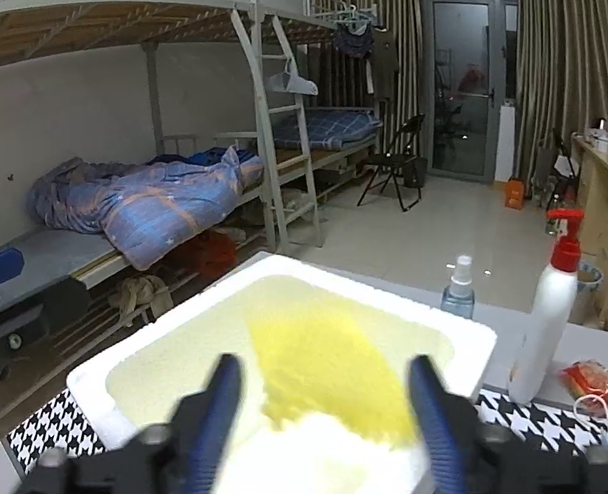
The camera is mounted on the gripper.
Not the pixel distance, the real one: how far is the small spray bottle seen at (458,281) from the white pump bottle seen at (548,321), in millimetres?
A straight line from the small spray bottle seen at (458,281) to the white pump bottle seen at (548,321) would be 102 millimeters long.
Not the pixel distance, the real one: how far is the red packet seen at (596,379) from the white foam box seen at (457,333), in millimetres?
A straight line from the red packet seen at (596,379) to the white foam box seen at (457,333) would be 270 millimeters long.
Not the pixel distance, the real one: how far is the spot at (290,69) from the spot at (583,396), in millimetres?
A straight line from the spot at (290,69) to the spot at (583,396) would be 2095 millimeters long.
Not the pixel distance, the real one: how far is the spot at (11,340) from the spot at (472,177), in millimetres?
A straight line from the spot at (11,340) to the spot at (472,177) would be 4082 millimeters long.
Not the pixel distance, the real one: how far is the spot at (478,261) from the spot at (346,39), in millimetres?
A straight line from the spot at (478,261) to the spot at (346,39) would be 1952 millimeters long.
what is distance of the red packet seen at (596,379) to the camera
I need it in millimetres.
The camera is separated from the red packet seen at (596,379) by 291 millimeters.
